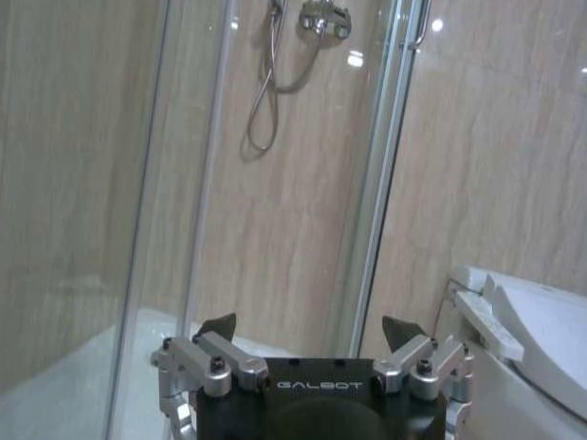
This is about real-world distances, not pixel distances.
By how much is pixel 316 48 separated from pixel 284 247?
632 millimetres

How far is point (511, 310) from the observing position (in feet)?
3.04

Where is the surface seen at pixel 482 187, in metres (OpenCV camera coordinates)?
(0.793, -0.103, 1.286)

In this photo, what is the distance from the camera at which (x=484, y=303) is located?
103.4cm

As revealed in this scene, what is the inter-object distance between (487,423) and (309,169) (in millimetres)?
885

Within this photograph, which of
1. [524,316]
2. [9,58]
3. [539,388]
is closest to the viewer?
[9,58]

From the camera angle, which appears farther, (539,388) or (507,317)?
(507,317)

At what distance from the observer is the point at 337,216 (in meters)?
1.29

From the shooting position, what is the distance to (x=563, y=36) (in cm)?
126.0

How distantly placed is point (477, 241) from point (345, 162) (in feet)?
2.00

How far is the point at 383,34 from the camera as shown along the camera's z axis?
1.22 m

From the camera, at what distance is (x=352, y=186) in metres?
1.30

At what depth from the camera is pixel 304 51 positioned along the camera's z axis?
1.27 m

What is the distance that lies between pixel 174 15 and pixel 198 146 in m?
0.16

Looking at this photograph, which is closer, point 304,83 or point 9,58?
point 9,58

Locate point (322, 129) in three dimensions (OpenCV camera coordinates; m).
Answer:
(0.124, -0.283, 1.285)

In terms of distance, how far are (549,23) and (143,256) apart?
5.350 feet

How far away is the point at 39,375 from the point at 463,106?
1.47 meters

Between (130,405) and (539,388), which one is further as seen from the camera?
(539,388)

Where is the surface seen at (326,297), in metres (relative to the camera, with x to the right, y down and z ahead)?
(0.142, 0.244, 1.304)

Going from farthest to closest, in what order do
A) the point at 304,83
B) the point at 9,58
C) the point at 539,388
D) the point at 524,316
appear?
the point at 304,83, the point at 524,316, the point at 539,388, the point at 9,58

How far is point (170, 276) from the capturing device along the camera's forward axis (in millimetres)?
534

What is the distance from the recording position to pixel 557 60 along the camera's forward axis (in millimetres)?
1264
